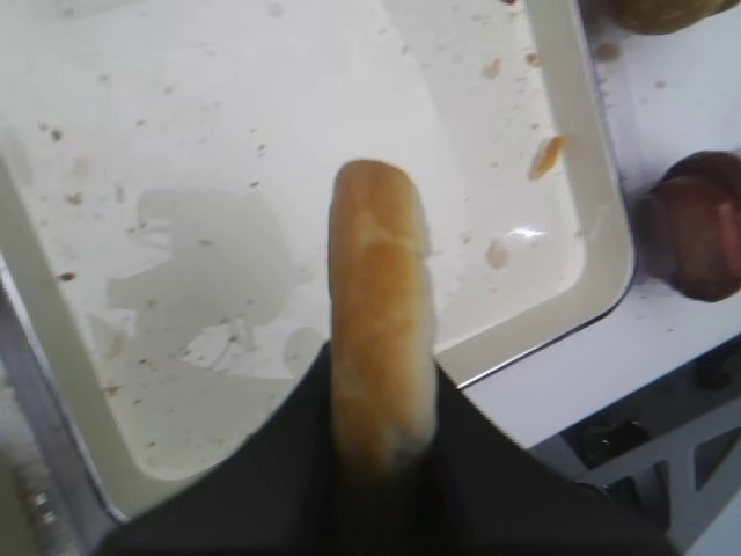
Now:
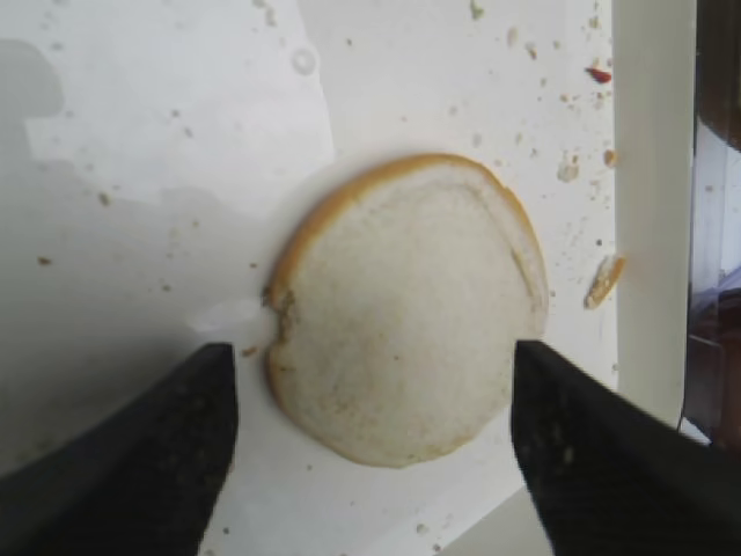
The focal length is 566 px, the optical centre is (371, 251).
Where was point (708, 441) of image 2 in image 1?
[679, 295]
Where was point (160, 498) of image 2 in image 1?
on the gripper
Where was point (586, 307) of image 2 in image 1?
[530, 178]
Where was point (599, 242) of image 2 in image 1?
[534, 126]
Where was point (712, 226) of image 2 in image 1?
[672, 119]
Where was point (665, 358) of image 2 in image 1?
[610, 215]
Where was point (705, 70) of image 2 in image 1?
out of view
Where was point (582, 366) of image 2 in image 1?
[542, 228]
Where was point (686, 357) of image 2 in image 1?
[625, 210]
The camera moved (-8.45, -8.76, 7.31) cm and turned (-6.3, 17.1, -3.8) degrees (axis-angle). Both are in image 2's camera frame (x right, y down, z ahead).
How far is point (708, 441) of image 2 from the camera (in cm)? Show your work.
Same point in image 1: (679, 295)
Lens distortion: small
Without the rotation = (679, 295) rotated by (6.3, -17.1, 3.8) degrees = (484, 244)
Shift in x = 484 - 708 = -224 px
Pixels from centre = 484 - 371 = 113 px
Depth = (focal length * move right - pixels from centre * move ahead) / shift = (566 * (-8.45) - 113 * 7.31) / (-224) = (-4782.7 - 826.03) / (-224) = -5608.73 / (-224) = 25.0 cm
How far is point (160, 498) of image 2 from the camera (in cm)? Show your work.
Same point in image 1: it moves with the camera, so can't triangulate
Estimated depth: about 8.2 cm
